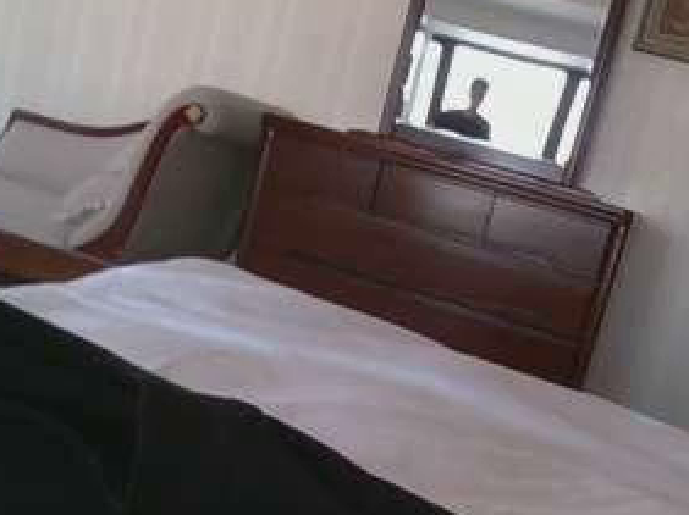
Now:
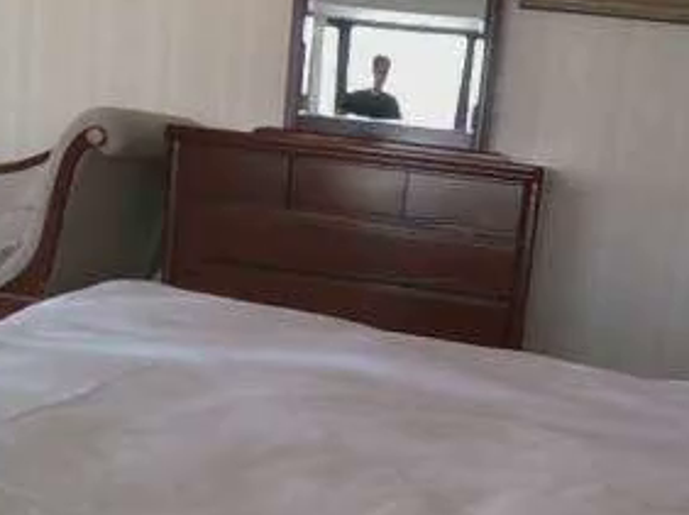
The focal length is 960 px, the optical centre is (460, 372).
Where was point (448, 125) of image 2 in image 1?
[538, 156]
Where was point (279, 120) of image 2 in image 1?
[375, 126]
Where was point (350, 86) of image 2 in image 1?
[445, 104]
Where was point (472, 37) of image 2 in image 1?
[574, 74]
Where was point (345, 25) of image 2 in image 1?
[450, 44]
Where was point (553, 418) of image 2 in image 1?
[629, 473]
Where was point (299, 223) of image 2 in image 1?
[379, 230]
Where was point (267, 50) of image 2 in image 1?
[374, 56]
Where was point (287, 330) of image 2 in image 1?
[361, 336]
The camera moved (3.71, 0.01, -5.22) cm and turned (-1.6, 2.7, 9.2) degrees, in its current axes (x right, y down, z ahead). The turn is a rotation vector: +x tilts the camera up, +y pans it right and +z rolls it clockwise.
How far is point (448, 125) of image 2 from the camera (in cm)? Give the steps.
In image 1: (538, 156)
Lens distortion: small
With the camera's turn undone = (538, 156) rotated by (1.6, -2.7, -9.2) degrees = (455, 122)
Shift in x = 455 - 448 = 7 px, too small to triangulate
Estimated depth ≈ 322.2 cm
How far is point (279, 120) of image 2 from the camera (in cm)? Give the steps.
In image 1: (375, 126)
Lens distortion: small
With the camera's turn undone = (375, 126) rotated by (1.6, -2.7, -9.2) degrees = (288, 116)
Shift in x = 288 - 279 = 9 px, too small to triangulate
Estimated depth ≈ 333.7 cm
